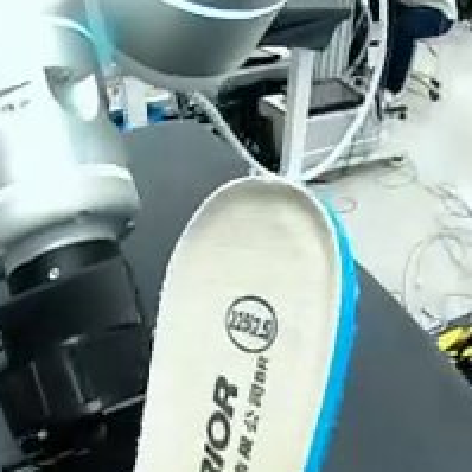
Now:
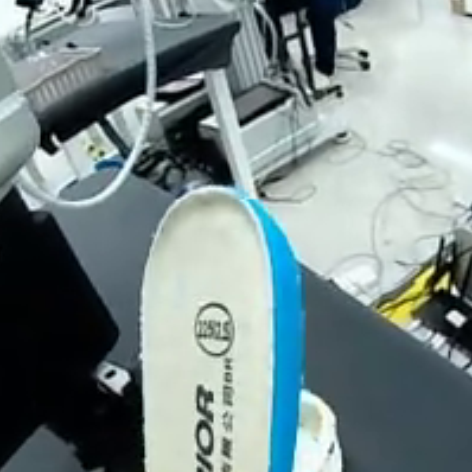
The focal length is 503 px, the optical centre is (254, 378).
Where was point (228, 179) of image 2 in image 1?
[276, 165]
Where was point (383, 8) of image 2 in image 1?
[458, 44]
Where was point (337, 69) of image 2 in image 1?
[406, 90]
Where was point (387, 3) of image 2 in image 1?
[464, 41]
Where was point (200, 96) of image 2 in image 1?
[271, 69]
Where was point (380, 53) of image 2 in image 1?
[447, 88]
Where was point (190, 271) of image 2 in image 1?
moved
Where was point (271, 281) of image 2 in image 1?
moved
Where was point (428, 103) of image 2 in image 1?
out of view
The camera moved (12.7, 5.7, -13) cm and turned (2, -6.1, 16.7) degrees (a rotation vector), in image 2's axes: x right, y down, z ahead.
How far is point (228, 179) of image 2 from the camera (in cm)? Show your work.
In image 1: (276, 165)
Lens distortion: too large to triangulate
Depth by eye ≈ 184.9 cm
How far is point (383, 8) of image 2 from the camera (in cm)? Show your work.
In image 1: (458, 44)
Lens distortion: too large to triangulate
Depth by eye ≈ 343.4 cm
